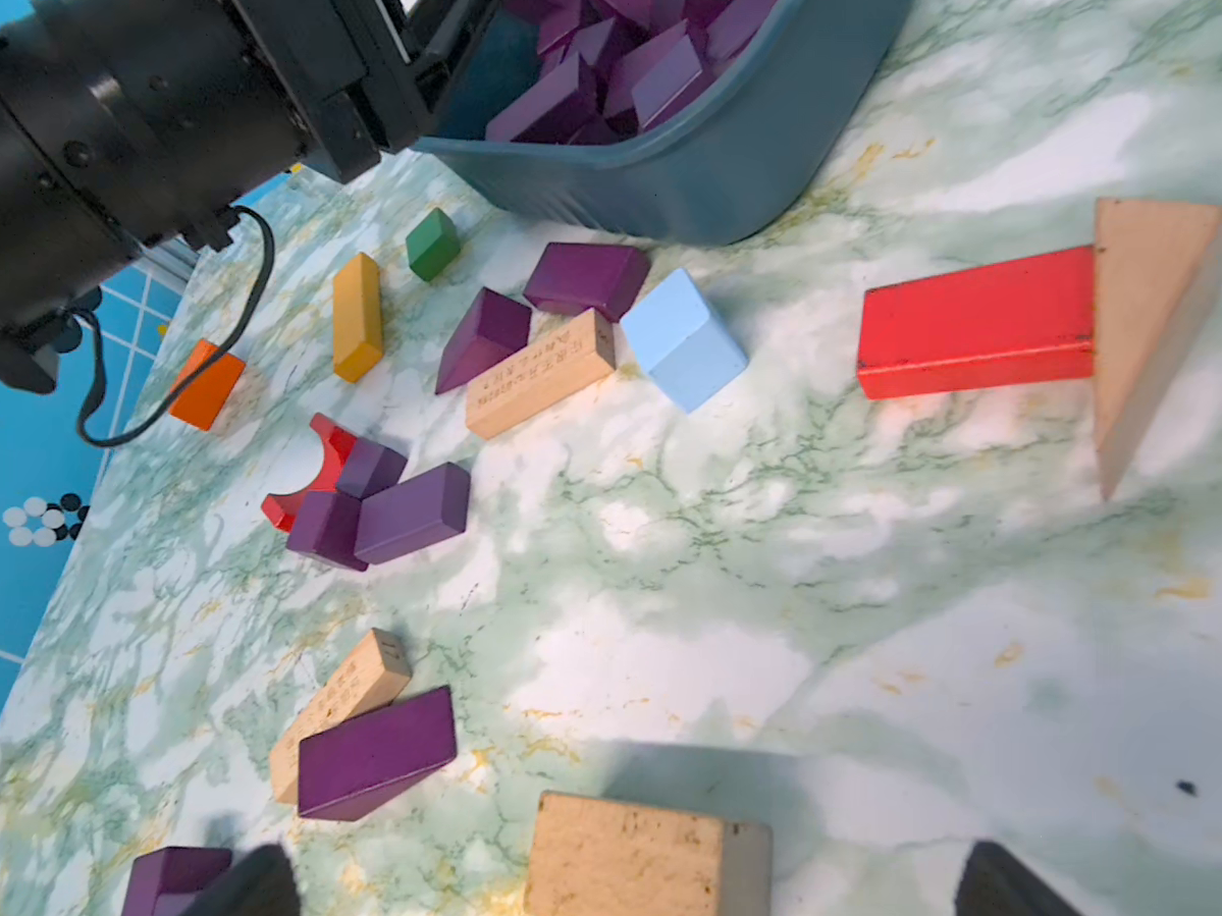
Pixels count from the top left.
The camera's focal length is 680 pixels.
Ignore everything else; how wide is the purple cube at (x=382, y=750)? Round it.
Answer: To fit around the purple cube at (x=382, y=750), the fingers should spread 3 centimeters.
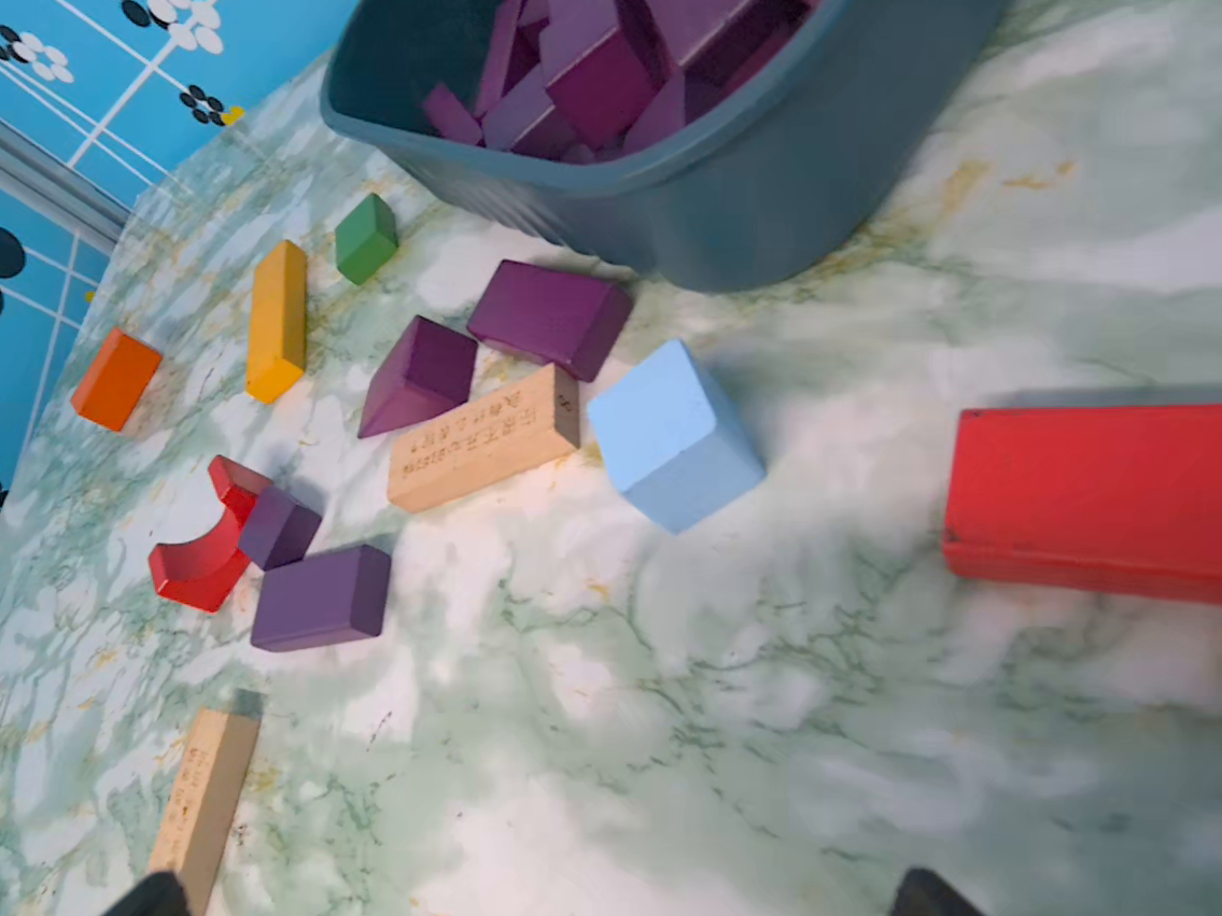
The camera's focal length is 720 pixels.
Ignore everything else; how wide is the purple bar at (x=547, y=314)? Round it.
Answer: To fit around the purple bar at (x=547, y=314), the fingers should spread 3 centimeters.
